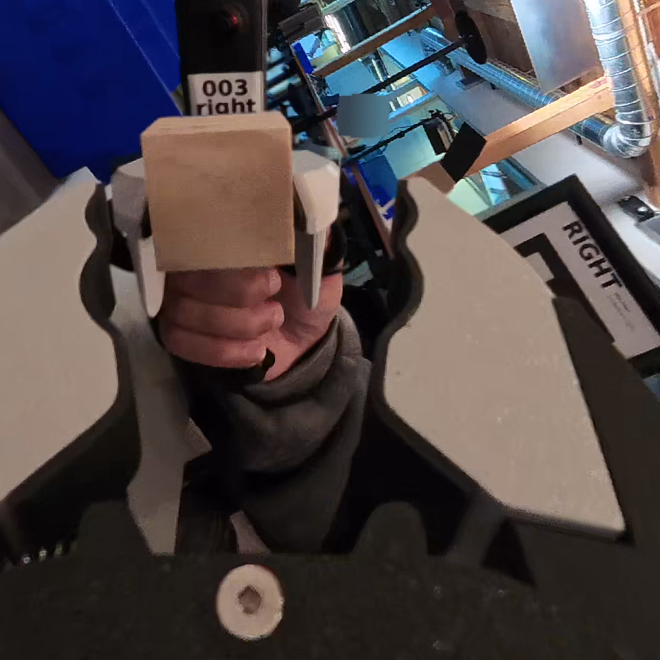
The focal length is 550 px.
The camera's distance to the surface at (340, 422) comes out to 0.44 metres.
From the lens, the surface at (540, 51) is about 4.12 metres away.
For the surface at (359, 163) versus the surface at (334, 397), closer to the camera is the surface at (334, 397).
From the lens, the surface at (322, 222) is about 0.16 metres away.
